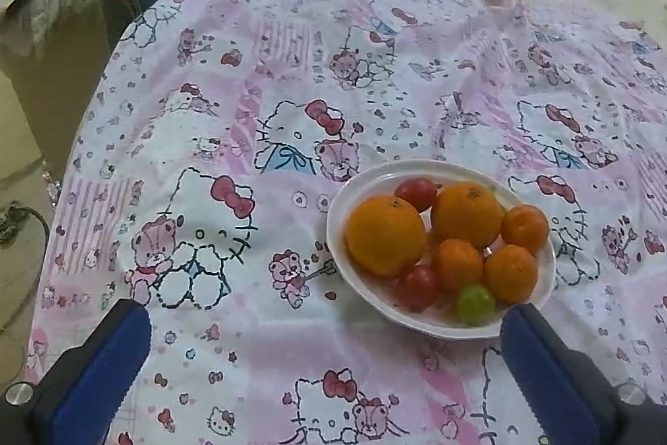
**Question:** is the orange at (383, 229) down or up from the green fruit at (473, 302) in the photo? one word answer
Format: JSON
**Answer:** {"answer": "up"}

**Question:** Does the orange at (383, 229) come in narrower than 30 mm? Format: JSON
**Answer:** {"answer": false}

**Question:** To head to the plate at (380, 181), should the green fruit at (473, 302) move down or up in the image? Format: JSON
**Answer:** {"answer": "up"}

